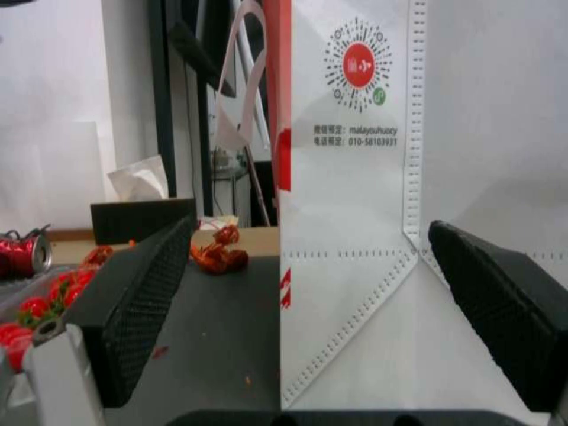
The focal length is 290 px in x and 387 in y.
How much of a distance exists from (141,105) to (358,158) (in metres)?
0.928

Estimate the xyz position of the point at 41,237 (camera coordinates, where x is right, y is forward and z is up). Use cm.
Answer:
(-46.2, 53.8, -4.0)

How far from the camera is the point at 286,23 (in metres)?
0.187

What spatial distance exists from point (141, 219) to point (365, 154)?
0.651 m

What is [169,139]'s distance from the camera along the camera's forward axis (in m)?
0.926

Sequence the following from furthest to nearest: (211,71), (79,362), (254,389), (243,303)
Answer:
(211,71)
(243,303)
(254,389)
(79,362)

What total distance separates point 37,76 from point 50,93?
1.74 inches

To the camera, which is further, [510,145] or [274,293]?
[274,293]

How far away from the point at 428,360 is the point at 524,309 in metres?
0.151

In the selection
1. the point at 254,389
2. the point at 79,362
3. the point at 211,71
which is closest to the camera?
the point at 79,362

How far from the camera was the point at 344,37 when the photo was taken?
0.187 m

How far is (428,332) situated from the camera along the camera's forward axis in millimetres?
205

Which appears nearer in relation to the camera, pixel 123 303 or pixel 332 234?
pixel 123 303

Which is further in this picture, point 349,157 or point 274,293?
point 274,293

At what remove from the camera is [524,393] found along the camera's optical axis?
0.076 meters

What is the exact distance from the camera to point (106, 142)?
778 millimetres

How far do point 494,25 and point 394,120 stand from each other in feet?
0.243

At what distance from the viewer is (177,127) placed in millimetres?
1027

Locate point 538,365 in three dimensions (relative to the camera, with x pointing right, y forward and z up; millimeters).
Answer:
(64, 71, -30)

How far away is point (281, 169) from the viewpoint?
201 millimetres

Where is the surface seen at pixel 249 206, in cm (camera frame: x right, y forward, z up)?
(-33.0, 276.7, 2.4)

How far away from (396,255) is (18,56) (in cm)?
101.2

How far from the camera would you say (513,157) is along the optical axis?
0.190m
